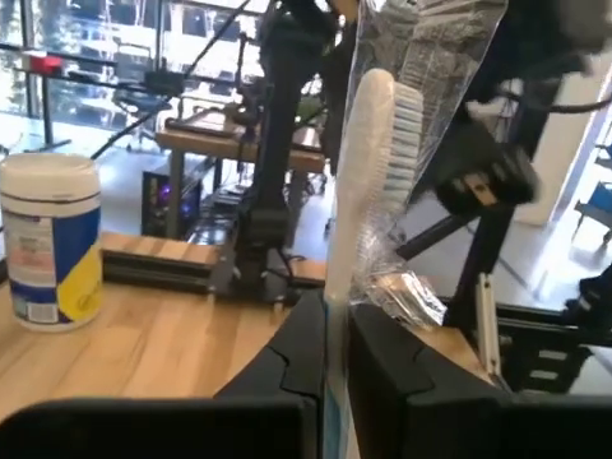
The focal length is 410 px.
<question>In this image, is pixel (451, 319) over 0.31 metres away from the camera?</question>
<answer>Yes.</answer>
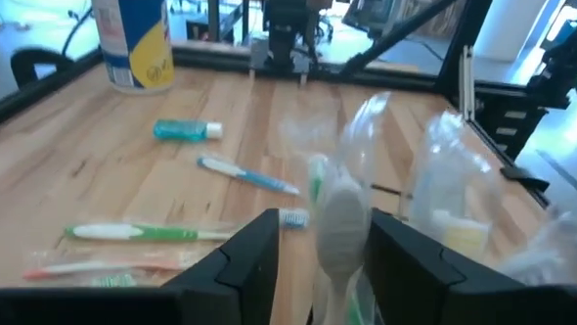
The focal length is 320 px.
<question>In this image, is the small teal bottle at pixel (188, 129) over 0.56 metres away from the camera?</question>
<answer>No.</answer>
